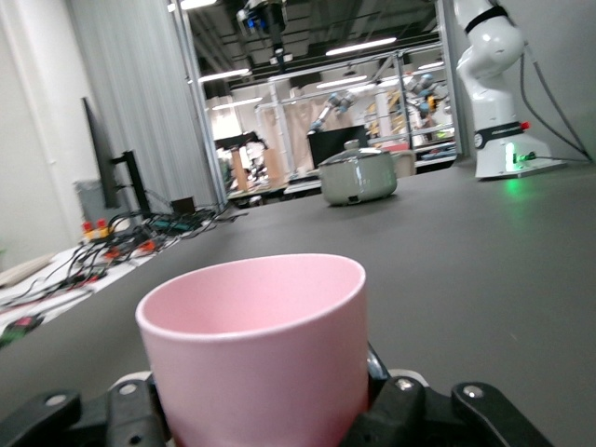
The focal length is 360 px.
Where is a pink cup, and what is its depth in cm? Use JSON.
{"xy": [255, 342], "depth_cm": 8.0}
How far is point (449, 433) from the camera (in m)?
0.10
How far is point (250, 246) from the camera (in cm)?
79.7
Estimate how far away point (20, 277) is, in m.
1.01
